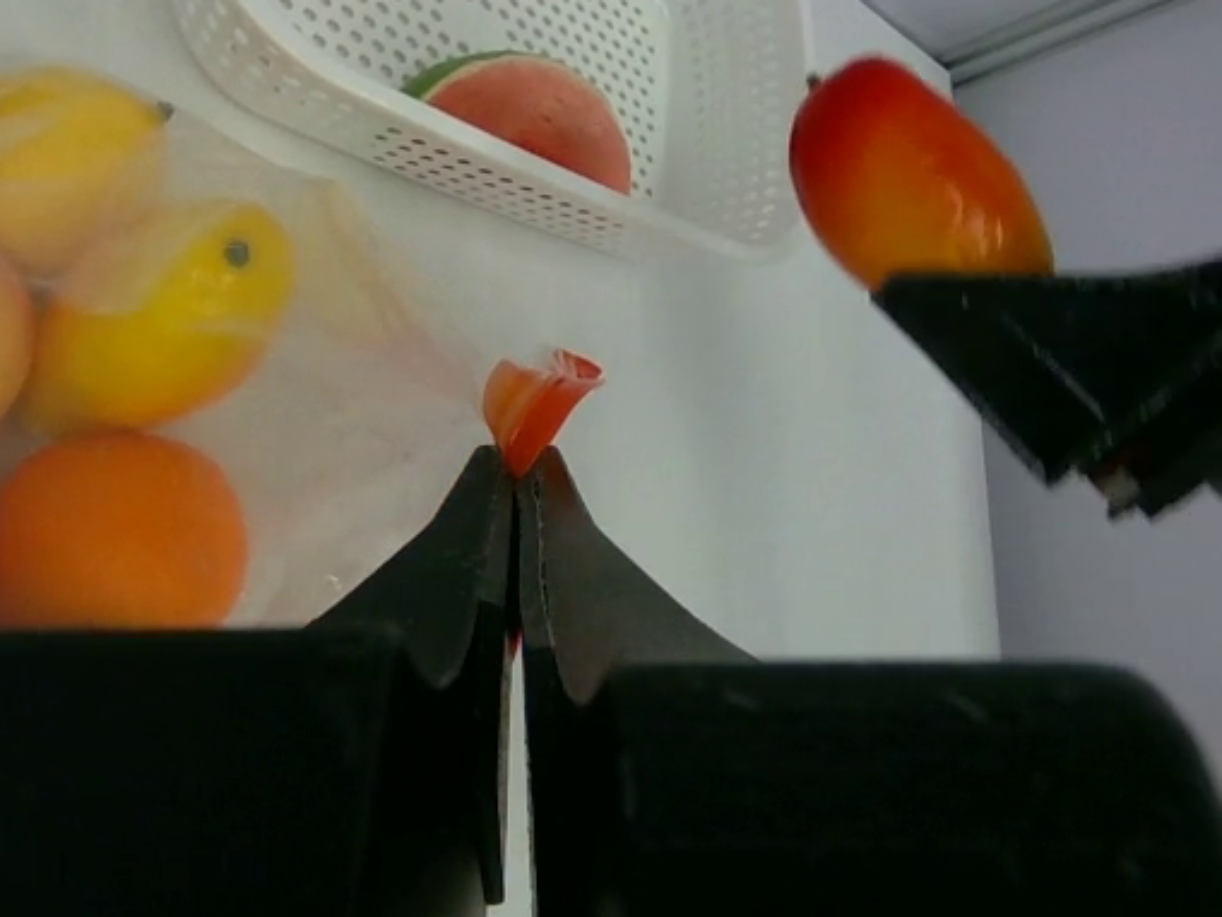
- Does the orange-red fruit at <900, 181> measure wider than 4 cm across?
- Yes
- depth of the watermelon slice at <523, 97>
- 44.1 cm
